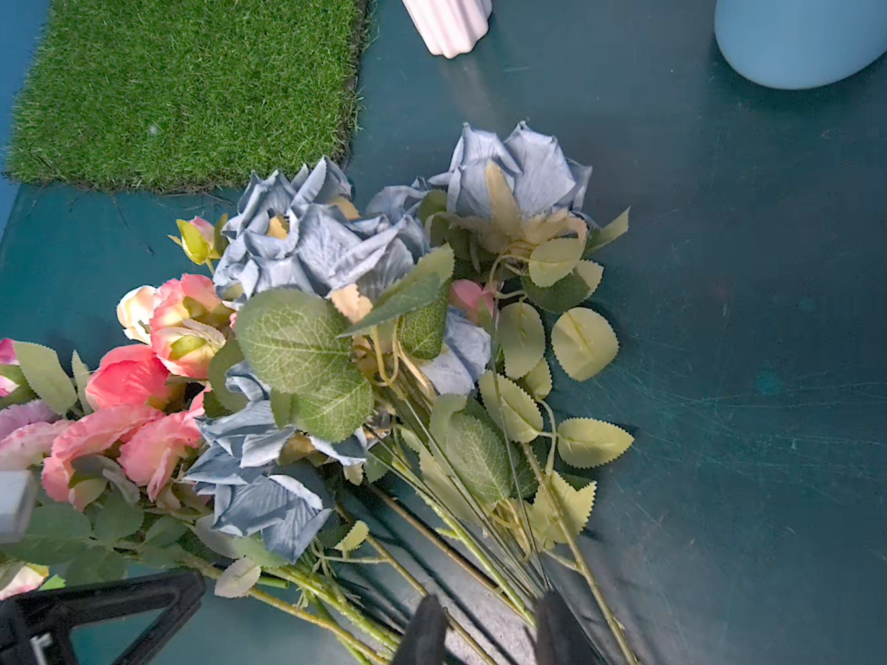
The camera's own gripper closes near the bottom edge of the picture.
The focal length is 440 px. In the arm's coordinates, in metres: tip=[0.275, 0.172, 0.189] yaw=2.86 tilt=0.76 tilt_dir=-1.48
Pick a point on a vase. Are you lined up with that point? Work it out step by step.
Vase: pixel (792, 42)
Going straight down, the gripper lands at: (579, 542)
Gap right in the picture ≈ 0.125 m
Gap up in the picture ≈ 0.240 m
Picture right, in the arm's axes = (cos(yaw), sin(yaw)) = (cos(2.86), sin(2.86)) = (-0.961, 0.278)
Picture up, in the arm's axes = (-sin(yaw), cos(yaw)) = (-0.278, -0.961)
Move = gap right × picture right + gap up × picture up = 0.125 × (-0.961, 0.278) + 0.240 × (-0.278, -0.961) = (-0.187, -0.196) m
New position = tip + move = (0.275, 0.172) + (-0.187, -0.196) = (0.088, -0.024) m
Distance to move = √((-0.187)² + (-0.196)²) = 0.271 m
Lined up (within 0.02 m)? 0.271 ≥ 0.02, so no
